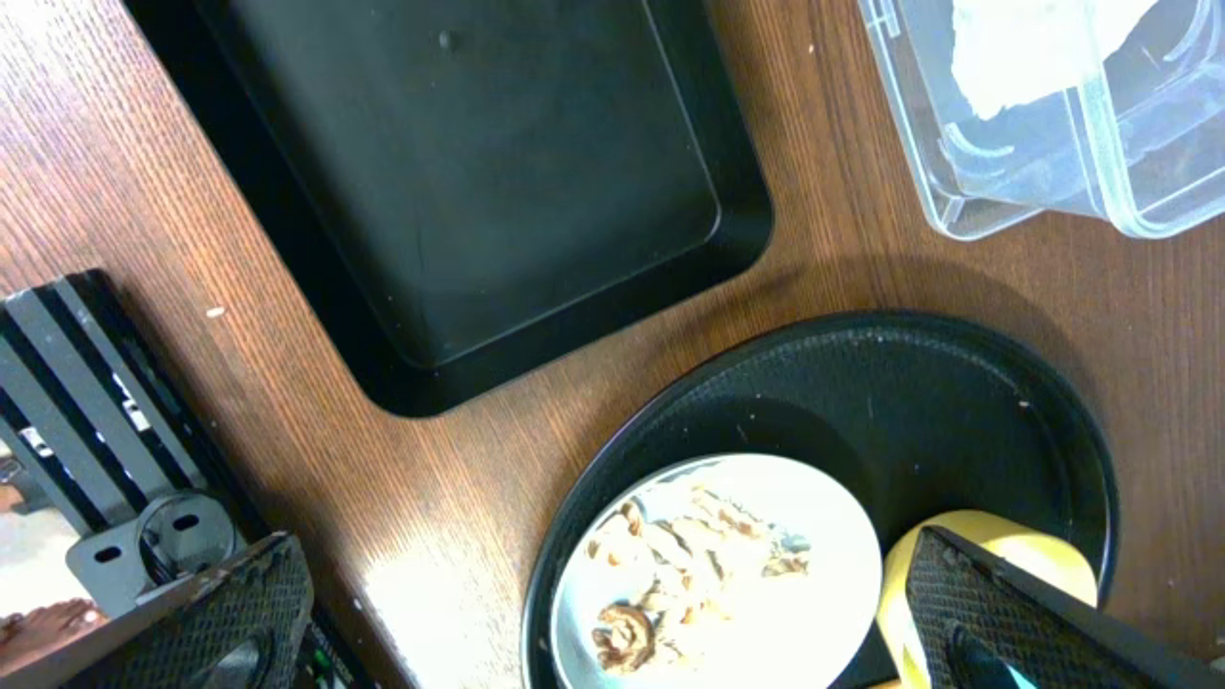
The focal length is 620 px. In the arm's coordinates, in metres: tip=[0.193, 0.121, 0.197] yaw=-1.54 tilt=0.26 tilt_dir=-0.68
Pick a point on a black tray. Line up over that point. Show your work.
Black tray: pixel (487, 150)
Where the gripper would land: (536, 304)
Error right in the image ~ -0.020 m
Error up in the image ~ 0.070 m
Image right, in the arm's axes = (cos(yaw), sin(yaw)) = (cos(-1.54), sin(-1.54)) = (0.031, -1.000)
Image up, in the arm's axes = (-sin(yaw), cos(yaw)) = (1.000, 0.031)
Move = error right * image right + error up * image up = -0.020 * (0.031, -1.000) + 0.070 * (1.000, 0.031) = (0.069, 0.022) m
Goal = tip + move = (0.193, 0.121) + (0.069, 0.022) = (0.262, 0.143) m
Distance to move = sqrt(0.069**2 + 0.022**2) = 0.072 m
Lined up already (within 0.02 m)? 0.072 >= 0.02, so no
